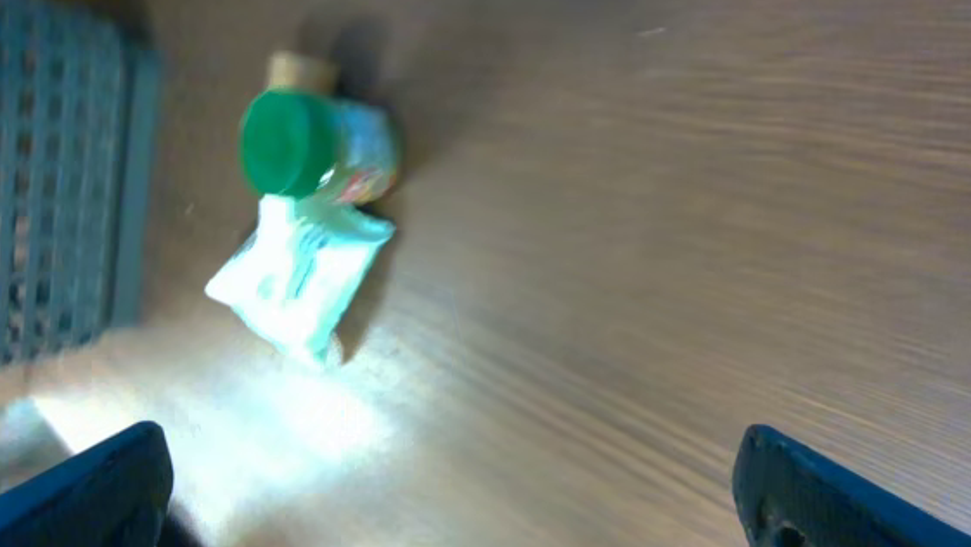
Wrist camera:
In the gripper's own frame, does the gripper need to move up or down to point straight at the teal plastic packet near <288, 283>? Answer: down
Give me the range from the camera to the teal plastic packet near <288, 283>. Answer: ~40 cm
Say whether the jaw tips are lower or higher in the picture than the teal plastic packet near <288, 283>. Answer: lower
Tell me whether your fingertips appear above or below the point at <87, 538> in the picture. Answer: above
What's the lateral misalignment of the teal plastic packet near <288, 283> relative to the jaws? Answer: left by 11 cm
